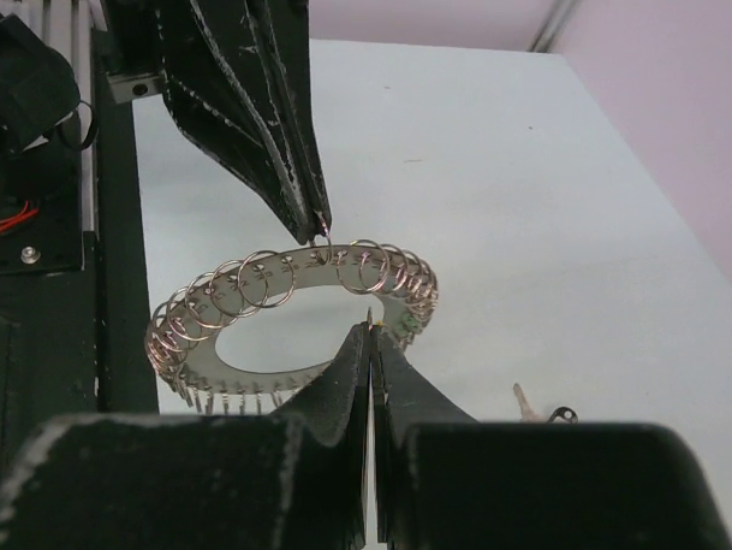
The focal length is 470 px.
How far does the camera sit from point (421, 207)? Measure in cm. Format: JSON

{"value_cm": 55}

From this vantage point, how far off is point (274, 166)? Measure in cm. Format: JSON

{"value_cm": 18}

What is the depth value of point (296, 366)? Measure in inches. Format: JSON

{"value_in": 16}

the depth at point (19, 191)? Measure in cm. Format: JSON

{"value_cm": 41}

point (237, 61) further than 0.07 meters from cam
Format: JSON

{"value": true}

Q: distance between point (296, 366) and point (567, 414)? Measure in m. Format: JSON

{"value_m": 0.26}

